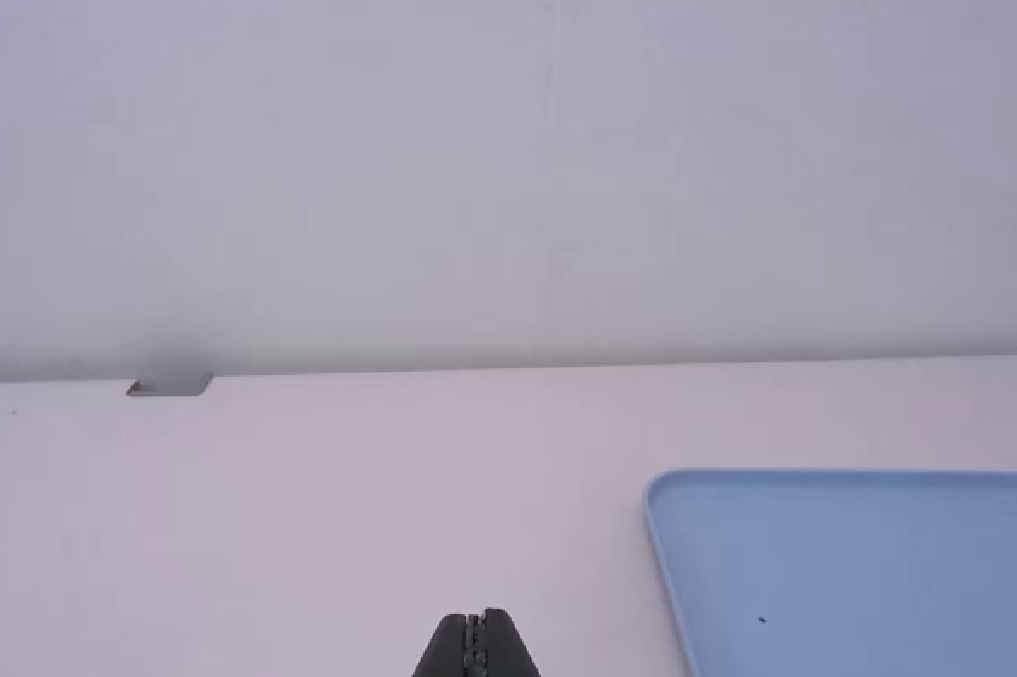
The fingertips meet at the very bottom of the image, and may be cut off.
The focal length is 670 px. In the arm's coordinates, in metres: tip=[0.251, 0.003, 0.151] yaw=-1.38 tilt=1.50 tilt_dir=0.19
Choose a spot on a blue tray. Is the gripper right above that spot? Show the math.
Blue tray: at (843, 601)
Going straight down, the gripper lands: below the image
Offset right in the image: about 0.191 m
Offset up in the image: about 0.186 m
Image right, in the arm's axes = (cos(yaw), sin(yaw)) = (cos(-1.38), sin(-1.38)) = (0.190, -0.982)
Image up, in the arm's axes = (-sin(yaw), cos(yaw)) = (0.982, 0.190)
Move = offset right * image right + offset up * image up = 0.191 * (0.190, -0.982) + 0.186 * (0.982, 0.190) = (0.219, -0.152) m
Goal = tip + move = (0.251, 0.003) + (0.219, -0.152) = (0.470, -0.149) m
Distance to move = sqrt(0.219^2 + (-0.152)^2) = 0.267 m
Lined up (within 0.02 m)? 0.267 >= 0.02, so no
